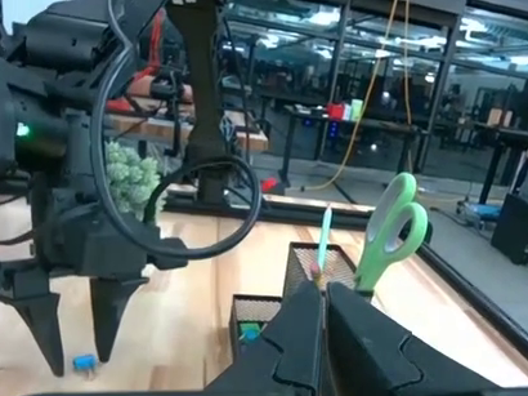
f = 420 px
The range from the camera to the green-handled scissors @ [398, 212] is 30.9 centimetres.
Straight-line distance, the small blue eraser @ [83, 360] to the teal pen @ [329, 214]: 25.1 centimetres.
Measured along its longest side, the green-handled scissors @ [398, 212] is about 8.7 centimetres.
